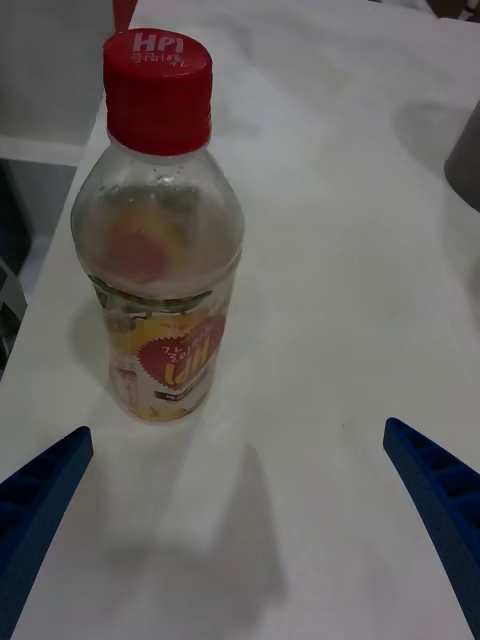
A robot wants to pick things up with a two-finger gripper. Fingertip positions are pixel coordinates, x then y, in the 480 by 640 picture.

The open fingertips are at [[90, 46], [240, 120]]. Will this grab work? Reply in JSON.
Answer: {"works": false, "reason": "misses"}

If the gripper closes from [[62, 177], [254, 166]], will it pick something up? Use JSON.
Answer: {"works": true}

